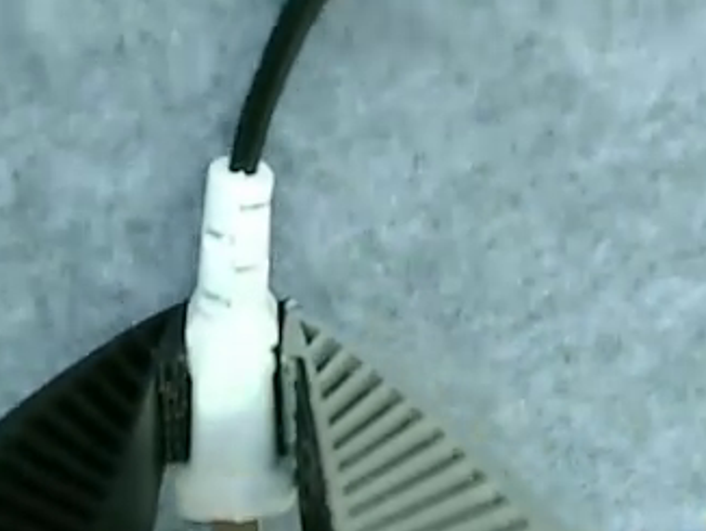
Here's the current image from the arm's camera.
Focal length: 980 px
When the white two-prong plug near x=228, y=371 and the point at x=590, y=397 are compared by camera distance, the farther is the point at x=590, y=397.
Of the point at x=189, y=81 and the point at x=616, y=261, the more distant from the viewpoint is the point at x=616, y=261.
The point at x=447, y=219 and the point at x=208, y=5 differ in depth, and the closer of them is the point at x=208, y=5.
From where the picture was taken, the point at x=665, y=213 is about 12.8 centimeters away.
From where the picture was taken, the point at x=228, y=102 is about 10.8 centimeters away.
